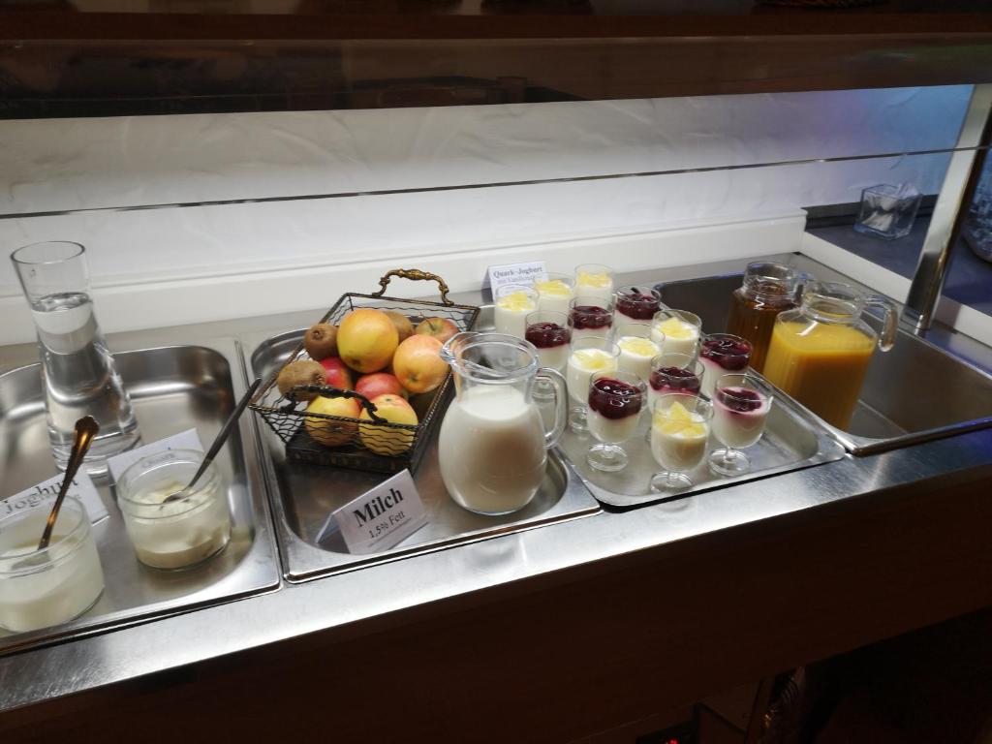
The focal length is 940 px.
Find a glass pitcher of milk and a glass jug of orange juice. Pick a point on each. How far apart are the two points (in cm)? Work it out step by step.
Glass pitcher of milk: pixel (496, 422), depth ≈ 88.9 cm
Glass jug of orange juice: pixel (827, 348), depth ≈ 112.2 cm
Gap across the image ≈ 40.4 cm
Depth gap = 112.2 - 88.9 = 23.3 cm
Straight-line distance = √(gap across the image² + depth gap²) = √(40.4² + 23.3²) = 46.6 cm
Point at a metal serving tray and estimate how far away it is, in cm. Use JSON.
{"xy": [344, 485], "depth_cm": 100.1}
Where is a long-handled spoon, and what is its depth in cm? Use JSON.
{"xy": [71, 469], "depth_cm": 86.6}
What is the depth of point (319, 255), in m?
1.286
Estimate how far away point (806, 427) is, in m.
1.081
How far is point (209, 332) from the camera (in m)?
1.212
